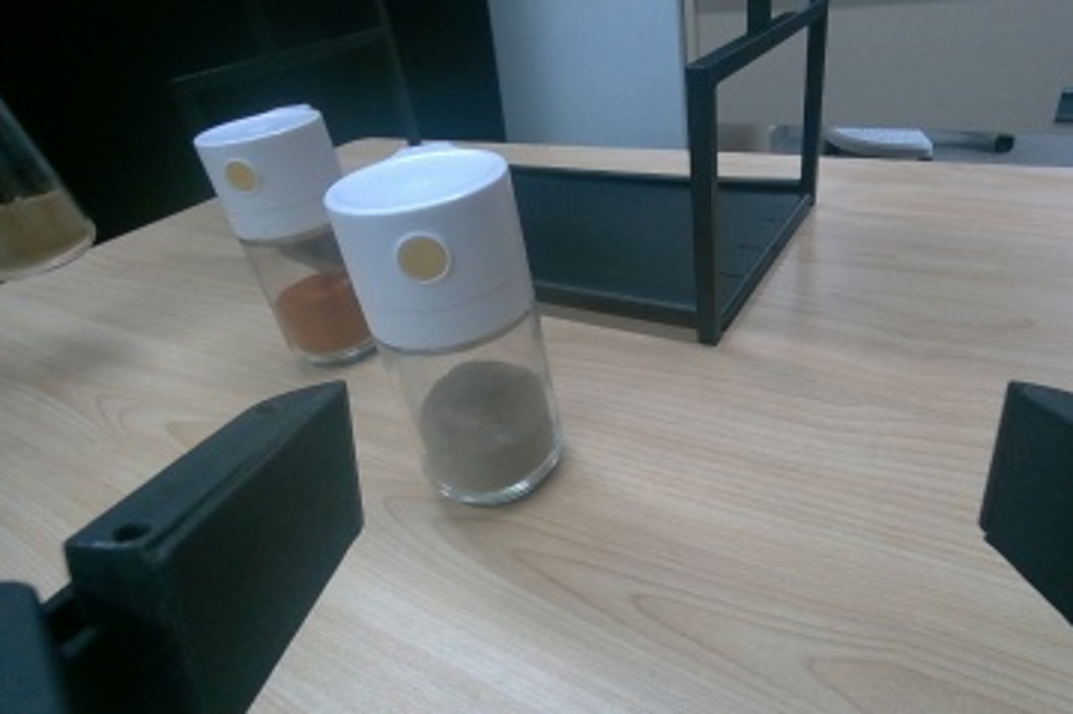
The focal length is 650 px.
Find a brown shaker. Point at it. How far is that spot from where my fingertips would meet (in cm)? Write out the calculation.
Where the fingertips would meet: pixel (663, 397), depth ≈ 11.2 cm
Brown shaker: pixel (458, 339), depth ≈ 24.6 cm
Forward = object depth - fingertip depth = 24.6 - 11.2 = 13.4 cm
Right of the fingertips ≈ -6.7 cm
Down from the fingertips ≈ -1.4 cm
Straight-line distance = sqrt(forward^2 + right^2 + down^2) = sqrt(13.4^2 + (-6.7)^2 + (-1.4)^2) = 15.0 cm
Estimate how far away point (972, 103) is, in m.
1.51
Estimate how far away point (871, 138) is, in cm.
201.0
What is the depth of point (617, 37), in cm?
187.3
